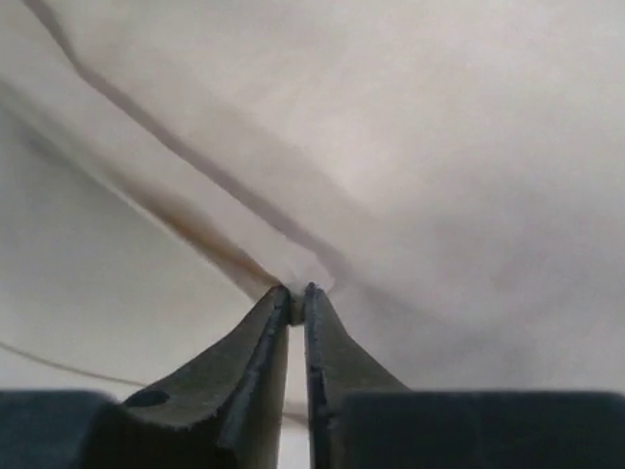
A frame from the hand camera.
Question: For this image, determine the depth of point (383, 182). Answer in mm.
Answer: about 179 mm

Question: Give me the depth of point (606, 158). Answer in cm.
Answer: about 16.7 cm

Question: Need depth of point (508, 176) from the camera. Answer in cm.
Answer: about 17.3 cm

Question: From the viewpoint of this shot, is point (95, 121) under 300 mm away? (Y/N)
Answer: Y

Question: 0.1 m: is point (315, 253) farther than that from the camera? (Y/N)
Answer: Y

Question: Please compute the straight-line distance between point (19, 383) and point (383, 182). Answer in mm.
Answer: about 164 mm

